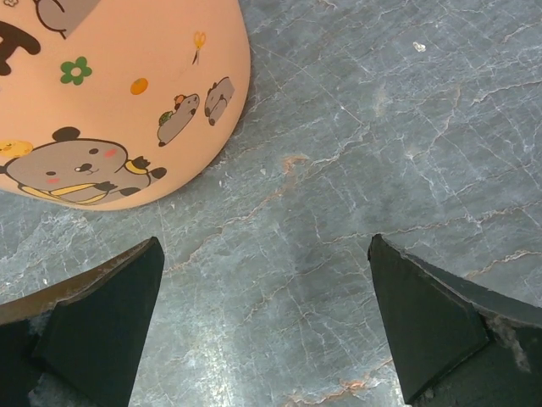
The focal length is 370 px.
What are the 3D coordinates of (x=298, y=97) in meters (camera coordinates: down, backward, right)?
(-0.080, -0.276, 0.021)

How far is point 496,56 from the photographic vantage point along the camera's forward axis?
25.0cm

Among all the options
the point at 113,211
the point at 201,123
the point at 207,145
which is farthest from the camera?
the point at 113,211

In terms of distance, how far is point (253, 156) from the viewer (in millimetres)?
271

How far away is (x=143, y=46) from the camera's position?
0.503ft

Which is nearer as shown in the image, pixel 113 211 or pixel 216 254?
pixel 216 254

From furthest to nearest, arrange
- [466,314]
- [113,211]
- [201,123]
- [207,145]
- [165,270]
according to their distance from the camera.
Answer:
[113,211]
[165,270]
[207,145]
[201,123]
[466,314]

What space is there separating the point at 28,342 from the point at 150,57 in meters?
0.129

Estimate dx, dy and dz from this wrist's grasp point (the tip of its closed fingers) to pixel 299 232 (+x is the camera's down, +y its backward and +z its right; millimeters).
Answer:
(2, -98, 21)

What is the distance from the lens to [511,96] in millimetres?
240

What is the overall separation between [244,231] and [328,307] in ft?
0.250

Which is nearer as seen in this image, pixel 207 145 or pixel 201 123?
pixel 201 123

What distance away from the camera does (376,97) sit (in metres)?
0.262

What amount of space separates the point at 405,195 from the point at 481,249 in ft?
0.179

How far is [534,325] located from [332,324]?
172mm

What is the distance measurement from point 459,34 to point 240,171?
0.184 metres

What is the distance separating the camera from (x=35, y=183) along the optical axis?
0.188 metres

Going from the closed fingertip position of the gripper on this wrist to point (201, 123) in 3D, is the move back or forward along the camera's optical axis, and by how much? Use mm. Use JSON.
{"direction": "forward", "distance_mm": 69}

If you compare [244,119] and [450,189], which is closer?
[450,189]

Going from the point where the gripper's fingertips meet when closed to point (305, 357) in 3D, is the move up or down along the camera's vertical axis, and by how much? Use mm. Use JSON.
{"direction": "down", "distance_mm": 78}

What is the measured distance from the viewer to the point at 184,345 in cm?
24.4

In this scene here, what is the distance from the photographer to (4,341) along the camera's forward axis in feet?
0.199

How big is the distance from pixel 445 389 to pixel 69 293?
9.3 cm

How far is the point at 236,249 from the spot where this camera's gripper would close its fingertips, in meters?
0.108

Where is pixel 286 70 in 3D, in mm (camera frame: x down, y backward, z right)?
(-103, -285, 12)

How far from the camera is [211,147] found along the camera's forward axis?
0.246 m

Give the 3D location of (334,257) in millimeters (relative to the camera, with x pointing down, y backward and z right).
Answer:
(35, -237, 41)
